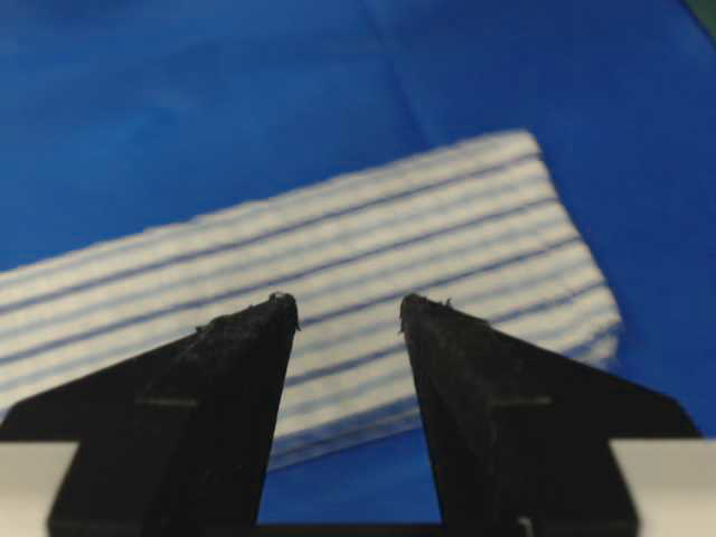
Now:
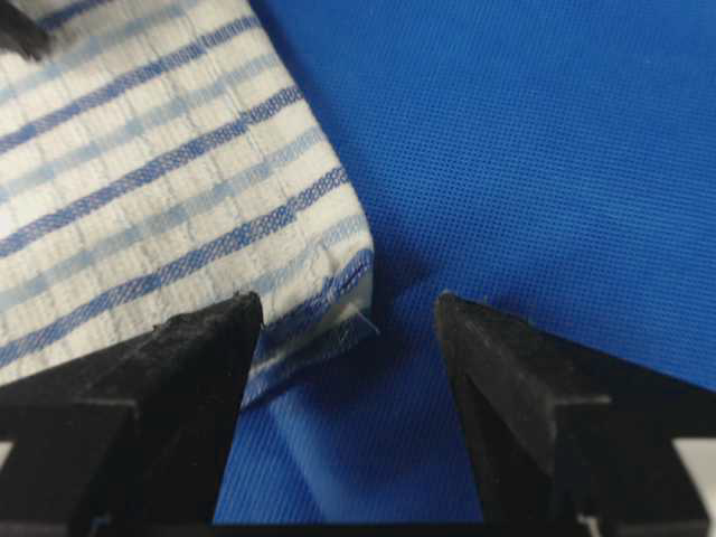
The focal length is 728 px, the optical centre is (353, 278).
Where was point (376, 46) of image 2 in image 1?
[616, 224]
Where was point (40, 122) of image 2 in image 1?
[434, 233]
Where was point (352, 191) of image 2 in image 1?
[604, 293]
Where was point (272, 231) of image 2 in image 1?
[557, 306]
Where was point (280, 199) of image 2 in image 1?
[562, 291]
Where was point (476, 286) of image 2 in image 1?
[667, 353]
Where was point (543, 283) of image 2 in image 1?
[705, 358]
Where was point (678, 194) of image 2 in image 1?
out of view
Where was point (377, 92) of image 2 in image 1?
[616, 247]
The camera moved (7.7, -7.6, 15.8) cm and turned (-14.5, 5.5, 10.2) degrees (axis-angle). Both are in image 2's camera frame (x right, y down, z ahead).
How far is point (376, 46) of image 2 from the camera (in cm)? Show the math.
Same point in image 1: (616, 224)
Lens distortion: small
Without the rotation = (616, 224) rotated by (14.5, -5.5, -10.2) degrees = (522, -6)
Parallax in x = 522 − 376 = 146 px
Pixels from centre = 522 − 353 = 169 px
Depth = (focal length × move right − pixels from centre × move ahead) / parallax = (728 × 7.7 − 169 × 15.8) / 146 = (5605.6 − 2670.2) / 146 = 2935.4 / 146 = 20.1 cm
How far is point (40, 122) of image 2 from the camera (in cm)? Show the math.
Same point in image 1: (434, 233)
Lens distortion: small
Without the rotation = (434, 233) rotated by (14.5, -5.5, -10.2) degrees = (340, 34)
Parallax in x = 340 − 40 = 300 px
Pixels from centre = 340 − 353 = -13 px
Depth = (focal length × move right − pixels from centre × move ahead) / parallax = (728 × 7.7 − (-13) × 15.8) / 300 = (5605.6 − (-205.4)) / 300 = 5811 / 300 = 19.4 cm
